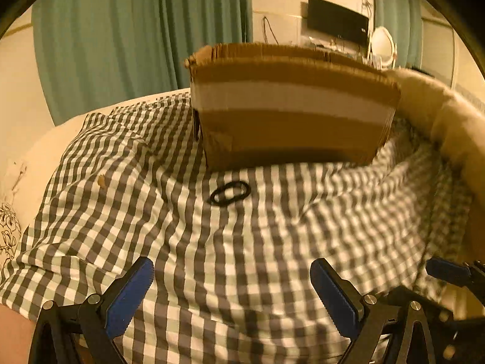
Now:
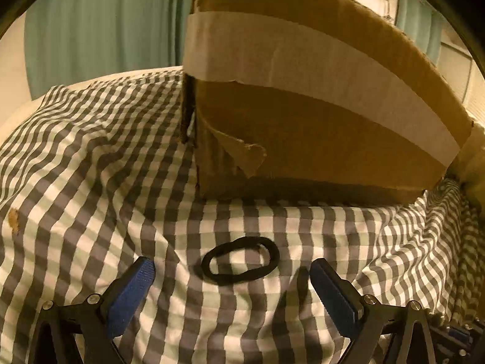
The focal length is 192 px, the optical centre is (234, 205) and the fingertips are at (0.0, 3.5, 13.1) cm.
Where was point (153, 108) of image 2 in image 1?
[172, 124]
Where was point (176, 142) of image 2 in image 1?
[191, 144]
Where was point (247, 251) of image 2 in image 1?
[234, 188]
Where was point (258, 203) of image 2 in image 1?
[242, 168]
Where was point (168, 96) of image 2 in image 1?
[180, 115]
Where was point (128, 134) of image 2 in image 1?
[158, 142]
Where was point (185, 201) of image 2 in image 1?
[200, 173]
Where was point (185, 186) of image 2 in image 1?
[200, 165]
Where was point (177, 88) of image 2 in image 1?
[186, 108]
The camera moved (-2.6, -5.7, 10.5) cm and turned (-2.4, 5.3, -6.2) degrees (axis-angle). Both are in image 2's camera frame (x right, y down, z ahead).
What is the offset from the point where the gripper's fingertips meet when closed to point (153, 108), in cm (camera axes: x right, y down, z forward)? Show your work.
In image 1: (172, 124)
Lens distortion: too large to triangulate
Depth ≈ 22.0 cm
Right of the camera ≈ -10.9 cm
Down from the camera ≈ -13.2 cm
Offset = (right, down, depth) - fingertips = (-10.9, -13.2, 22.0) - (0.0, 3.5, 13.1) = (-10.9, -16.7, 8.9) cm
Would closing now pinch that exact spot? no
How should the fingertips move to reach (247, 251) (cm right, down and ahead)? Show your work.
In image 1: (234, 188)
Lens distortion: small
Without the rotation = (234, 188) rotated by (2.4, -5.3, 6.2) degrees = (218, 179)
Parallax in y = 179 - 251 = -72 px
Pixels from centre = 179 - 205 = -26 px
Depth = (focal length × move down - pixels from centre × move ahead) / parallax = (192 × (-5.7) - (-26) × 10.5) / (-72) = (-1094.4 - (-273)) / (-72) = -821.4 / (-72) = 11.4 cm
Right of the camera = (x - centre x) × depth / focal length = (247 - 234) × 11.4 / 192 = 0.8 cm
Down from the camera = (y - centre y) × depth / focal length = (251 - 205) × 11.4 / 192 = 2.7 cm
Offset = (right, down, depth) - fingertips = (0.8, 2.7, 11.4) - (0.0, 3.5, 13.1) = (0.8, -0.8, -1.7) cm
Would closing now pinch that exact spot? maybe
